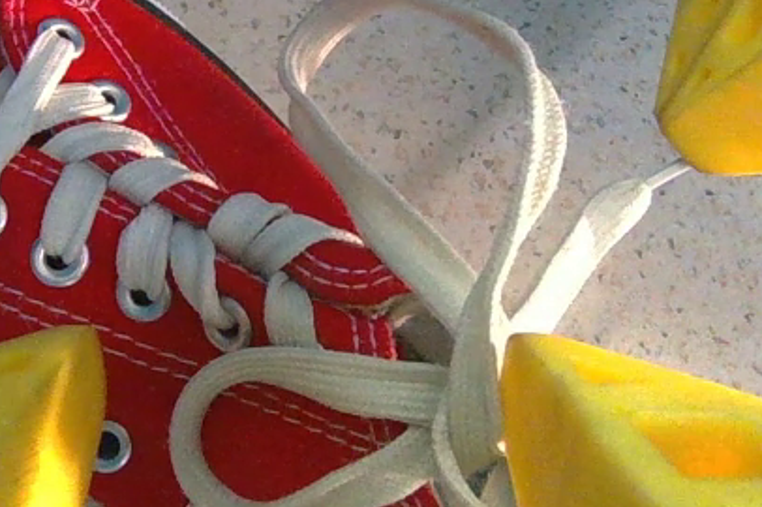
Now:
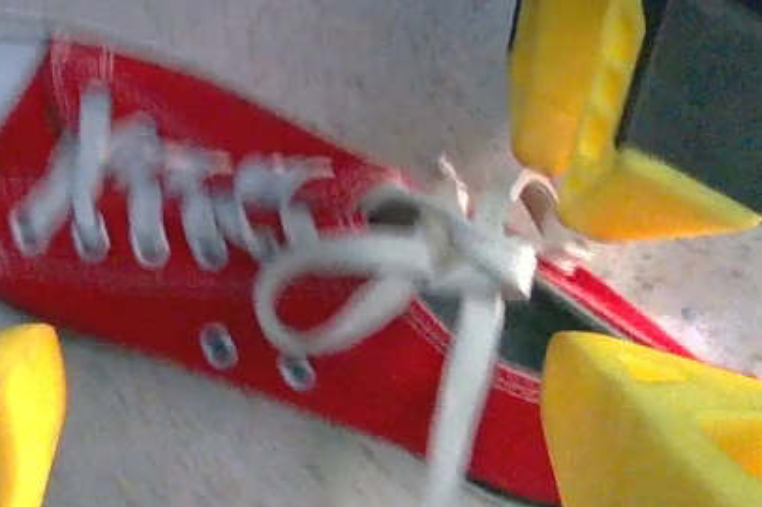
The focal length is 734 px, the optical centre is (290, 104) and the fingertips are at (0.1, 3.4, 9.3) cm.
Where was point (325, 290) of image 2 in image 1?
[300, 420]
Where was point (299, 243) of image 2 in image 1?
[283, 336]
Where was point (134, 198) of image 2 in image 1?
[62, 179]
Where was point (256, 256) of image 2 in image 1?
[209, 326]
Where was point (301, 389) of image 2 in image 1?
out of view
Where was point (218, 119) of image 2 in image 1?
[215, 122]
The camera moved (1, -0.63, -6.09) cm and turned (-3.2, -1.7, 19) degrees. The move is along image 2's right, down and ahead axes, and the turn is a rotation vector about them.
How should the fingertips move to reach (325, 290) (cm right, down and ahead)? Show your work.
Match in image 1: (300, 420)
Lens distortion: small
With the camera's turn undone = (300, 420) rotated by (3.2, 1.7, -19) degrees = (415, 351)
Disparity in x = 415 − 325 = 90 px
Pixels from centre = 415 − 290 = 125 px
Depth = (focal length × move right − pixels from centre × move ahead) / disparity = (734 × 1 − 125 × (-6.09)) / 90 = (734 − (-761.25)) / 90 = 1495.25 / 90 = 16.6 cm
Right of the camera = (x − centre x) × depth / focal length = (325 − 290) × 16.6 / 734 = 0.8 cm
Down from the camera = (y − centre y) × depth / focal length = (290 − 104) × 16.6 / 734 = 4.2 cm
From the fingertips = (right, down, depth) − fingertips = (0.8, 4.2, 16.6) − (0.1, 3.4, 9.3) = (0.7, 0.8, 7.3) cm
Is that point where the fingertips would close? no
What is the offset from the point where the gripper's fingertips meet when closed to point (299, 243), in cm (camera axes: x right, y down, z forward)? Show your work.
Match in image 1: (283, 336)
Lens distortion: small
With the camera's turn undone = (283, 336) rotated by (3.2, 1.7, -19) degrees = (373, 279)
Disparity in x = 373 − 299 = 74 px
Pixels from centre = 373 − 290 = 83 px
Depth = (focal length × move right − pixels from centre × move ahead) / disparity = (734 × 1 − 83 × (-6.09)) / 74 = (734 − (-505.47)) / 74 = 1239.47 / 74 = 16.7 cm
Right of the camera = (x − centre x) × depth / focal length = (299 − 290) × 16.7 / 734 = 0.2 cm
Down from the camera = (y − centre y) × depth / focal length = (243 − 104) × 16.7 / 734 = 3.2 cm
From the fingertips = (right, down, depth) − fingertips = (0.2, 3.2, 16.7) − (0.1, 3.4, 9.3) = (0.1, -0.2, 7.4) cm
Is that point where the fingertips would close? no
